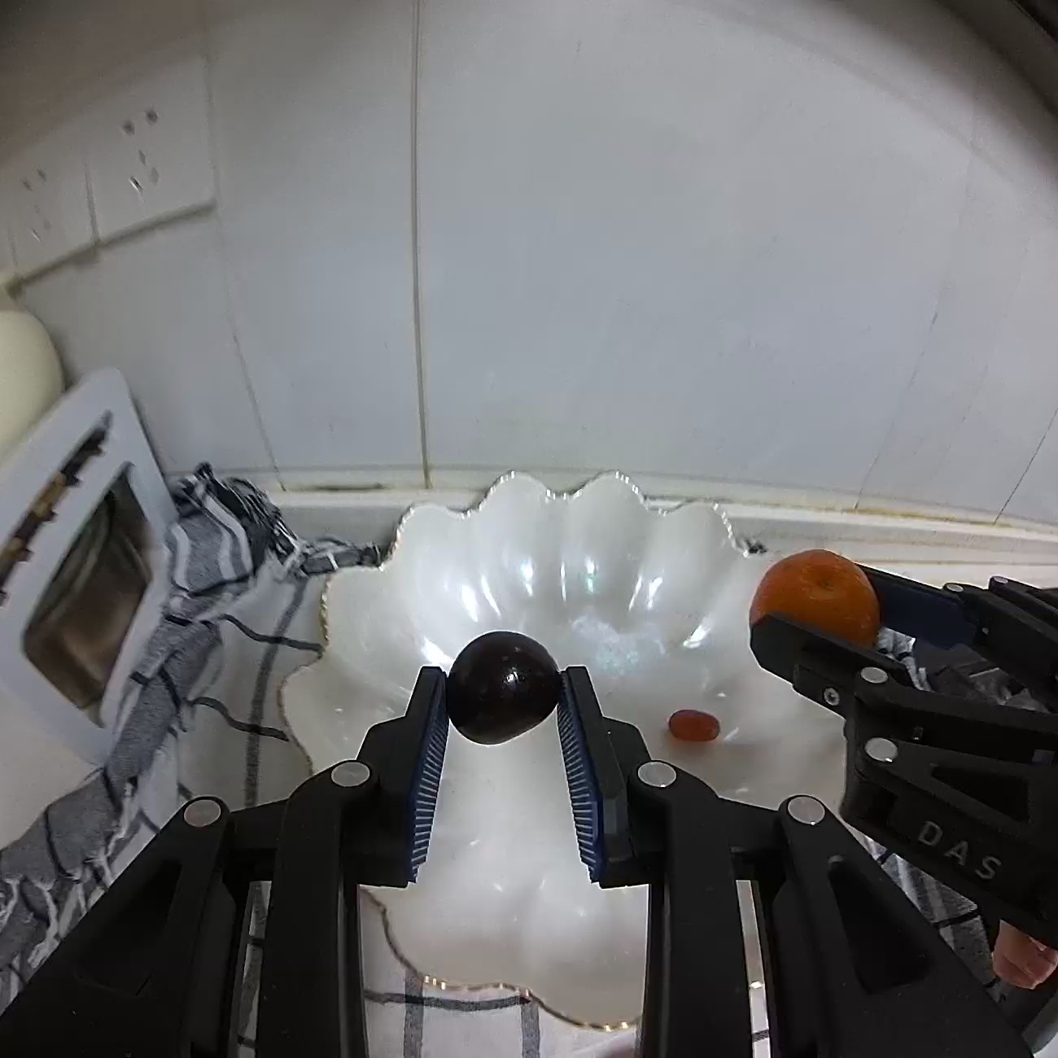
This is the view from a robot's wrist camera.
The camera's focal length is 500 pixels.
is the dark plum seen at (503, 688) thinner than 40 millimeters across
1: Yes 2: No
Answer: 1: Yes
How far is the checked cloth seen at (163, 687) from where the picture was taken?
1: 132 millimeters 2: 75 millimeters 3: 43 millimeters 4: 232 millimeters
Answer: 4: 232 millimeters
How do the small red fruit seen at (692, 723) and the dark plum seen at (503, 688) compare, which is closer to the camera?
1: the dark plum 2: the small red fruit
Answer: 1: the dark plum
How far apart are the small red fruit seen at (692, 723) and the white scalloped bowl seen at (679, 521) in real space, point to point?
1: 204 millimeters 2: 75 millimeters 3: 124 millimeters
Answer: 3: 124 millimeters
